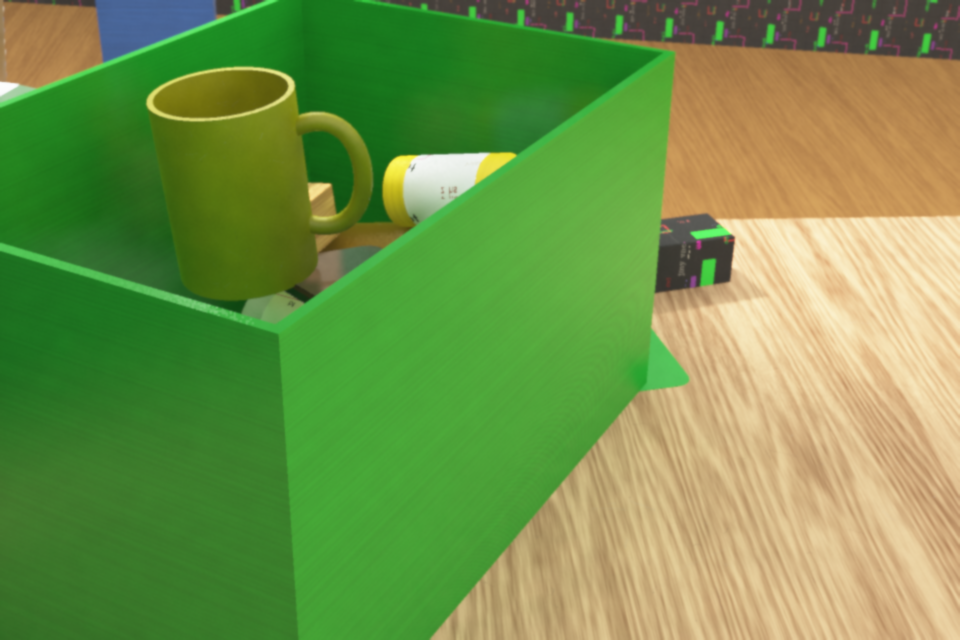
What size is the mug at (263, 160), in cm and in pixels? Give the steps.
Physical span ≈ 12.4 cm
Endpoints: (245, 67), (289, 288)
Apparent span = √((289 − 245)² + (288 − 67)²) = 225 px
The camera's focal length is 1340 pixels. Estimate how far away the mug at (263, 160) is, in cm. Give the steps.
Depth = focal length × physical span / apparent span = 1340 × 12.4 / 225 = 73.8 cm
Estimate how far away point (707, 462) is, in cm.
78.8
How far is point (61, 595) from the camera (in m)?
0.60
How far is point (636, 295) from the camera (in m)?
0.80
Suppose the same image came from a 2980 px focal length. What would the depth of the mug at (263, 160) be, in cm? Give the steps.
Depth = focal length × physical span / apparent span = 2980 × 12.4 / 225 = 164.2 cm
